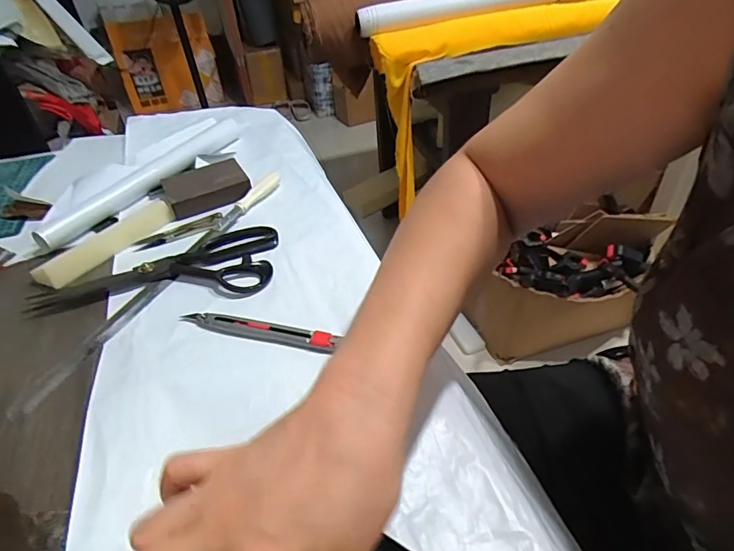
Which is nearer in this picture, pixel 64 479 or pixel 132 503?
pixel 132 503

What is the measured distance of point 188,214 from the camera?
57.4cm

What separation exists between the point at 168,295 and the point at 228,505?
0.297 m

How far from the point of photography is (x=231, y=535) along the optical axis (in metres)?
0.211

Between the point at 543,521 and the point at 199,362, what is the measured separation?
0.284 meters

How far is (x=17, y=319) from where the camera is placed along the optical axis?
0.454m

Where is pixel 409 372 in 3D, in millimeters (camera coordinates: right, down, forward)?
(22, 51, 249)

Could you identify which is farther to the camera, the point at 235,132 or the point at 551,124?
the point at 235,132

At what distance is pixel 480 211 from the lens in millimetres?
329

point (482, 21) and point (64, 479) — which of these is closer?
point (64, 479)

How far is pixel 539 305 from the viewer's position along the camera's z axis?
42.47 inches

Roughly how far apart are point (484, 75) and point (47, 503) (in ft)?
2.975

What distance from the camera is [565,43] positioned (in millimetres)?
929

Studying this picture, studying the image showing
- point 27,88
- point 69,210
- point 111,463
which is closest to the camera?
point 111,463

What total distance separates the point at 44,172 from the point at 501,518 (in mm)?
760

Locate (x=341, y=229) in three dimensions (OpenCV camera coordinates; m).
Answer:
(-0.029, -0.052, 0.534)

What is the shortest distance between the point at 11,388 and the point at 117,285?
128 millimetres

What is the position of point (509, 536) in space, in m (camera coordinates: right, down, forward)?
(0.087, 0.158, 0.288)

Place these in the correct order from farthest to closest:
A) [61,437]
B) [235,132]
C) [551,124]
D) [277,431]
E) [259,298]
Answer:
[235,132] → [259,298] → [61,437] → [551,124] → [277,431]

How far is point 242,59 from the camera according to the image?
254.8 centimetres

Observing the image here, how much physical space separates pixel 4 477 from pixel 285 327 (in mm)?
221

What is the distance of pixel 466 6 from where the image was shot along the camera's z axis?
0.905 meters

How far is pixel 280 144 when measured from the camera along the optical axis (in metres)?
0.701
